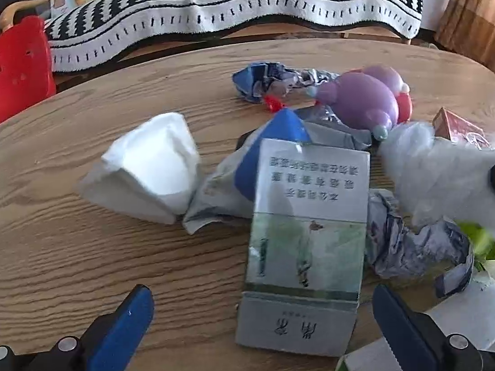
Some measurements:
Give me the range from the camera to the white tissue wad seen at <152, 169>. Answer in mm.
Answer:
134 mm.
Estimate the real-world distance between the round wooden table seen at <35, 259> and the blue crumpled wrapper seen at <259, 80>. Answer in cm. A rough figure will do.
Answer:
25 cm.
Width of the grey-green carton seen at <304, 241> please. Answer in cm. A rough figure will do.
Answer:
6 cm.
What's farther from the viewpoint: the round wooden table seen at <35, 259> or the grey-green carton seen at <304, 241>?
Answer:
The round wooden table.
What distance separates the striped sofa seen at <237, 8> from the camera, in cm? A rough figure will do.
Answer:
71 cm.
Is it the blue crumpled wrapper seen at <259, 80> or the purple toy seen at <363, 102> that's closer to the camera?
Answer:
The purple toy.
